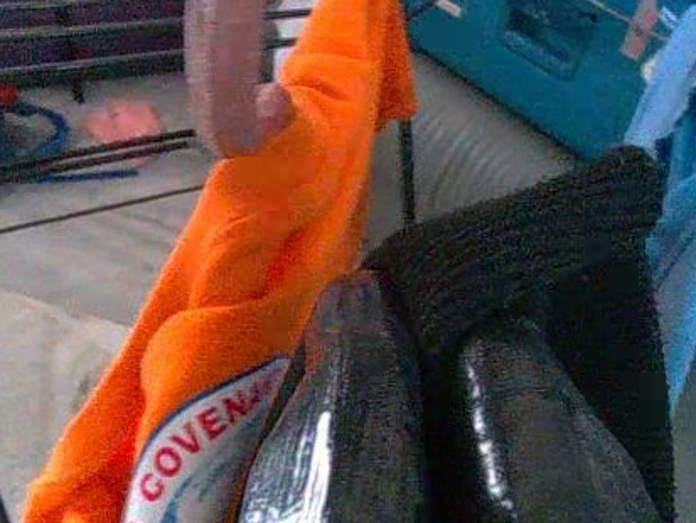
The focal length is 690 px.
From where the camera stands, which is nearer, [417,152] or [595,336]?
[595,336]

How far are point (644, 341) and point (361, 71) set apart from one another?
0.103m

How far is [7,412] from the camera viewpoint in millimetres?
860

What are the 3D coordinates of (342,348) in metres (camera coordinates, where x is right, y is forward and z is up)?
(-0.001, 0.071, -0.009)

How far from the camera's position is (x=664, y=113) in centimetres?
31.4

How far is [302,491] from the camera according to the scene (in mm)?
59

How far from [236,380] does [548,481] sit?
7.0 cm

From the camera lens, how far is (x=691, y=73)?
1.002 feet

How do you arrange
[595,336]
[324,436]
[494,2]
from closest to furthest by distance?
[324,436], [595,336], [494,2]

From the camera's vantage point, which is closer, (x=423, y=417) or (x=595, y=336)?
(x=423, y=417)

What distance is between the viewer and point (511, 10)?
0.793 meters

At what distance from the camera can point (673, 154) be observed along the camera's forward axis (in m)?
0.302

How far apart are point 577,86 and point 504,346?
0.749 m

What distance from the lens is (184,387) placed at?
0.371ft

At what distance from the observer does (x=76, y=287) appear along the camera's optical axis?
1.025 meters

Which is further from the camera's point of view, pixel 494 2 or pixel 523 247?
pixel 494 2

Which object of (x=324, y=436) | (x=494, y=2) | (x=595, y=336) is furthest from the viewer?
(x=494, y=2)

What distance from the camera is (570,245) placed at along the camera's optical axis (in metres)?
0.077

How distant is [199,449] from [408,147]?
2.507ft

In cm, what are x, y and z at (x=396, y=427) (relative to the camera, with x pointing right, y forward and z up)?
(0.5, 6.3, -1.5)

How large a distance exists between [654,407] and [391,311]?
4.9 cm

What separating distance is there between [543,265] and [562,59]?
0.749 metres

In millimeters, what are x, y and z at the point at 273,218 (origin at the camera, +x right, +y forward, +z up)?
(-14, 129, 8)
